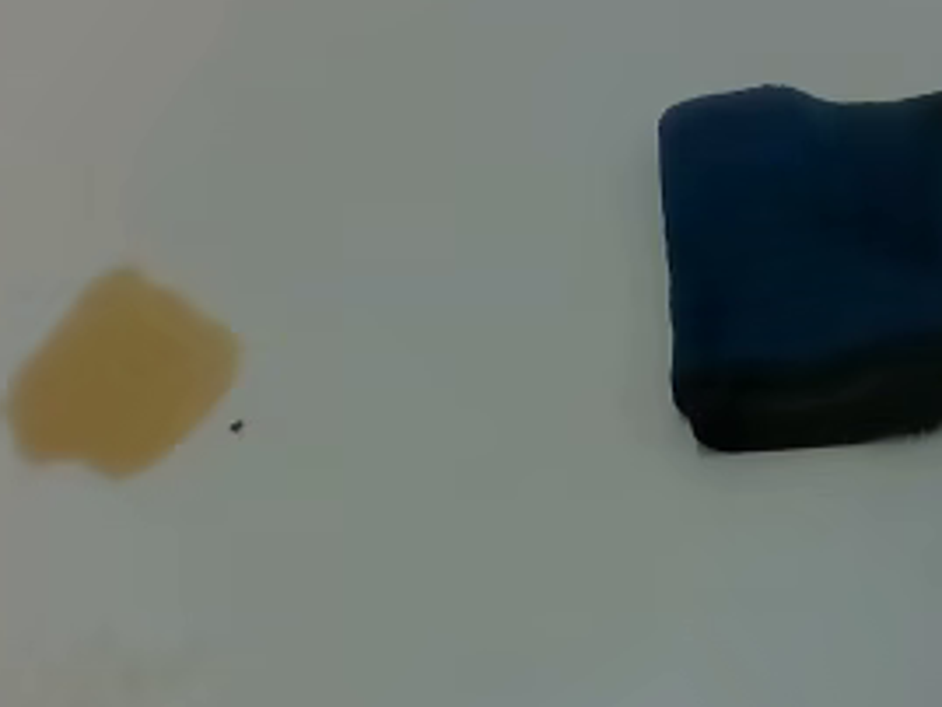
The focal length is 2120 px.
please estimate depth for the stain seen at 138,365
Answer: 606 millimetres.
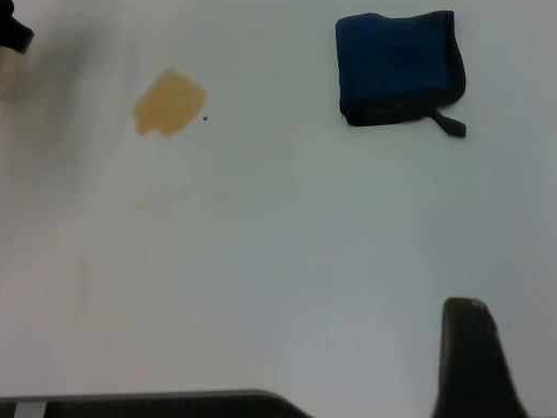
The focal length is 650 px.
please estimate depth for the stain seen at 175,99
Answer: 605 millimetres.
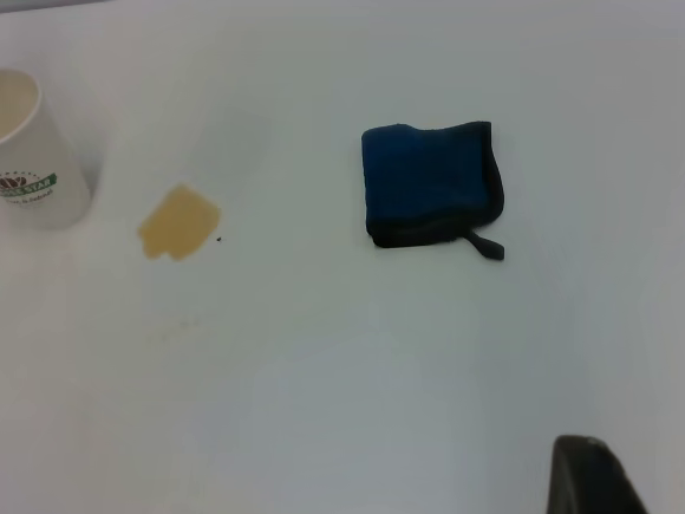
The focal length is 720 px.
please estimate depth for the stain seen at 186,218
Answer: 606 millimetres.
